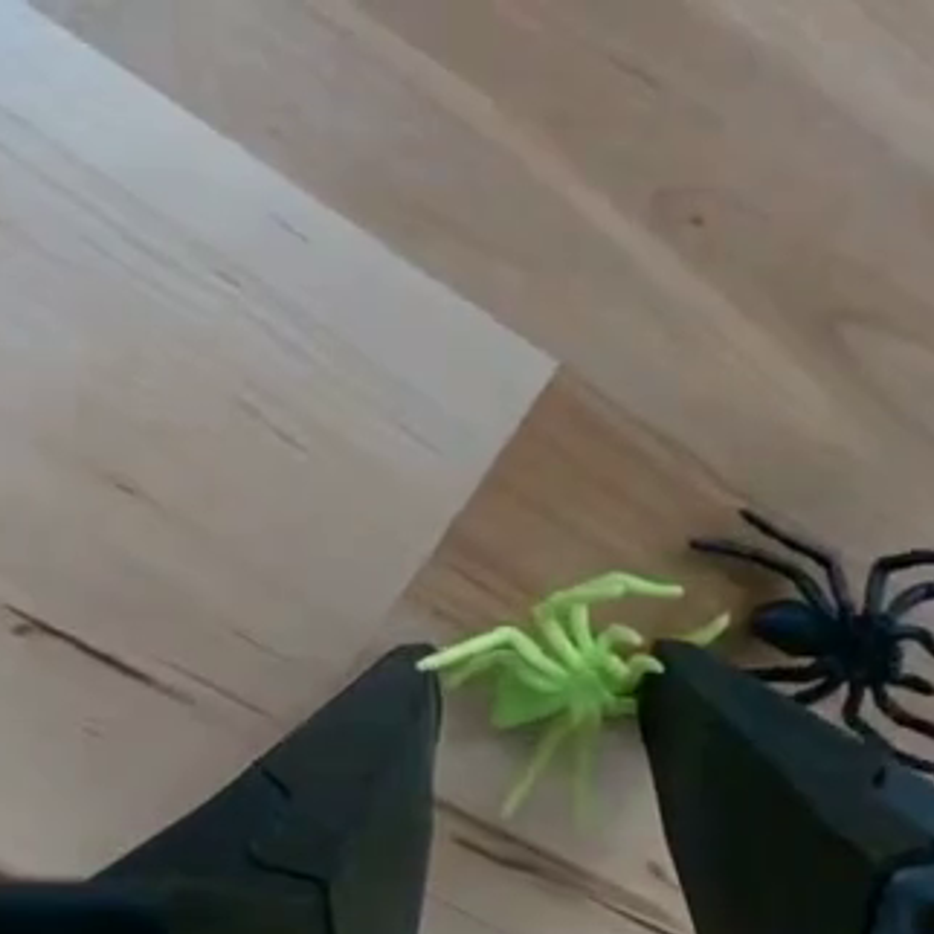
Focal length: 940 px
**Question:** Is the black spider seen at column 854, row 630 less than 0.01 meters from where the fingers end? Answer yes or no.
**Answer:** No

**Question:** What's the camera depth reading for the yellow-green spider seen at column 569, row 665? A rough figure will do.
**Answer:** 0.11 meters

